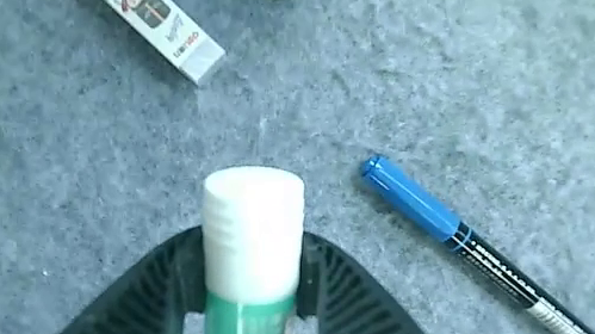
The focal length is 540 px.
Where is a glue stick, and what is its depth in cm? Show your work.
Position in the image: (254, 215)
Edges: (206, 297), (293, 297)
Size in the image = 293 - 206 = 87 px
True size ≈ 1.9 cm
Distance from the camera = focal length · true size / size in the image = 540 · 1.9 / 87 = 11.8 cm
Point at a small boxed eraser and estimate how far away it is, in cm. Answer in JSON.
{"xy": [148, 10], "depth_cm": 19.1}
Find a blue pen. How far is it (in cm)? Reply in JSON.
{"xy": [491, 267], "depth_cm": 19.8}
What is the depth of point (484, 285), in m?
0.208
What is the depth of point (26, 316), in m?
0.202
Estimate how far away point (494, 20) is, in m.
0.211
